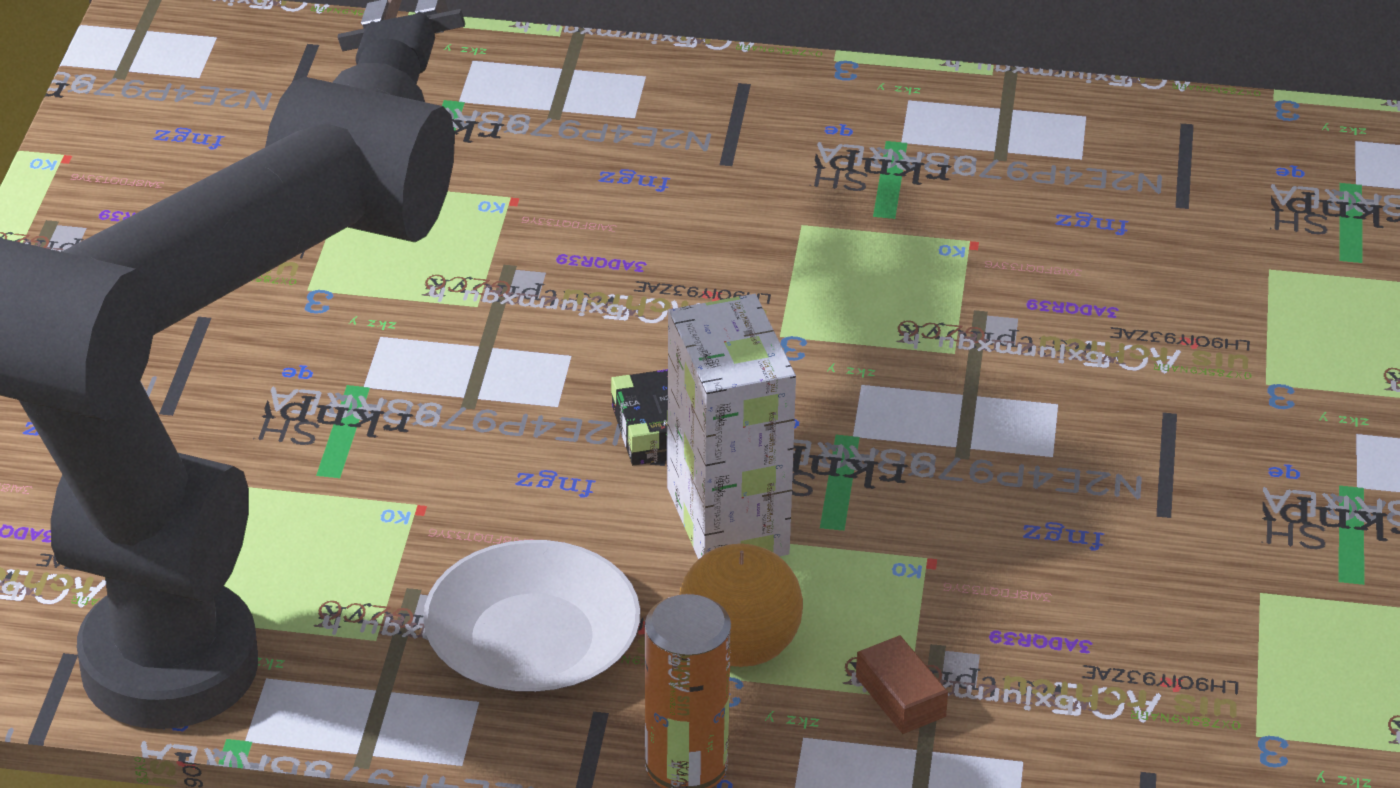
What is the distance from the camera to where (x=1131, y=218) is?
265.9cm

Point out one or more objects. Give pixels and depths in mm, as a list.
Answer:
- block [901,684]: 2238 mm
- can [687,692]: 2132 mm

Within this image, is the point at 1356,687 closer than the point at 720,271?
Yes

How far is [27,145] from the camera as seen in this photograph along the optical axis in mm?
2717

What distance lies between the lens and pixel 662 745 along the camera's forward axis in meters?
2.170

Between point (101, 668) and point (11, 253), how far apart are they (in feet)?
1.228

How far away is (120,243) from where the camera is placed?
78.92 inches

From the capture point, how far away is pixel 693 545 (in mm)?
2370

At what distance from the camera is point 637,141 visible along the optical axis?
272.9 cm

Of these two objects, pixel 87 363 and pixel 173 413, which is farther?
pixel 173 413

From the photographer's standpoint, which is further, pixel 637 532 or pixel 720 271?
pixel 720 271

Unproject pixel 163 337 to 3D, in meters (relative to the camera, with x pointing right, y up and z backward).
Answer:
(-0.396, 0.042, -2.539)

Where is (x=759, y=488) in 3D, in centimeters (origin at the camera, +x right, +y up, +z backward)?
(4.0, -6.4, -231.9)

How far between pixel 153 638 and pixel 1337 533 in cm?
81.6

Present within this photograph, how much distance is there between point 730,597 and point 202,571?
0.341 metres

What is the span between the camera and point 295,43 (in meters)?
2.827

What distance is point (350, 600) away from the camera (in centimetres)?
233.0

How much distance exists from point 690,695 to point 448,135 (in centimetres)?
39.6
